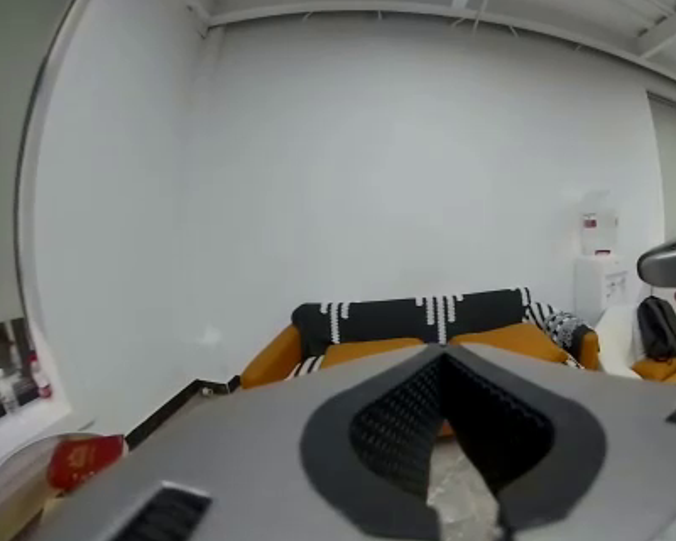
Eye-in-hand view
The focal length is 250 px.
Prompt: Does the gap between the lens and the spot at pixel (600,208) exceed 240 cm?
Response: nope

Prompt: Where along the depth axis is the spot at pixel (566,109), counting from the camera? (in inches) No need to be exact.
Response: Around 43 in.

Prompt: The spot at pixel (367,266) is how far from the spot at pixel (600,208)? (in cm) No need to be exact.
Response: Roughly 156 cm in a straight line.

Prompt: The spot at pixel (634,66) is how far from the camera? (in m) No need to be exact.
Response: Depth: 0.78 m.

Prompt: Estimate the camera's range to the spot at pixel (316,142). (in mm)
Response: Somewhere near 1481 mm.

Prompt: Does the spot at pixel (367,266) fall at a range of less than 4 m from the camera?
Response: yep

